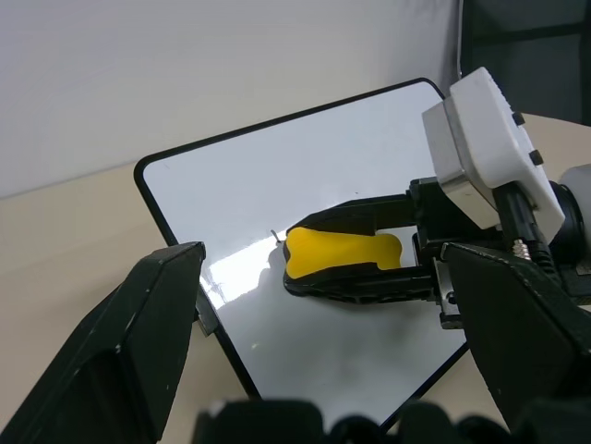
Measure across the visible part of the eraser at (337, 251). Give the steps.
Physical size ≈ 6.1 cm
Edge pixels: (288, 253), (402, 249)
Size in the image = sqrt((402 - 288)^2 + (253 - 249)^2) = 114 px
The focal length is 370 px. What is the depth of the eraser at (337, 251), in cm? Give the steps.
Depth = focal length * physical size / size in the image = 370 * 6.1 / 114 = 19.8 cm
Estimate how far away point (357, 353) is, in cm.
20.0
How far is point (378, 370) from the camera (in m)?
0.20
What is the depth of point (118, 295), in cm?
6.8
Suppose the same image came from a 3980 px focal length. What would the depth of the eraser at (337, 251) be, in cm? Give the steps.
Depth = focal length * physical size / size in the image = 3980 * 6.1 / 114 = 213.0 cm
